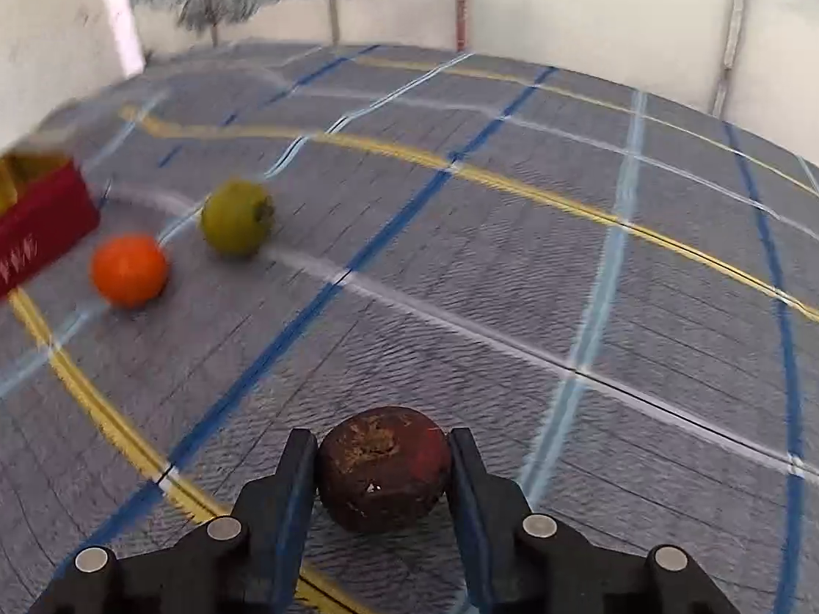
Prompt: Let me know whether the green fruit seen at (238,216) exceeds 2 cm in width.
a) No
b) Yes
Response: b

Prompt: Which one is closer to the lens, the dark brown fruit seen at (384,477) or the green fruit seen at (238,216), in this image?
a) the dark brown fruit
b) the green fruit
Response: a

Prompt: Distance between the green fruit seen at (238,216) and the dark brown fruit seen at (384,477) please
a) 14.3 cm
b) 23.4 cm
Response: a

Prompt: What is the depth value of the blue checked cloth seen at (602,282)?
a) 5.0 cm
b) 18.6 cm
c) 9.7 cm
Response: b

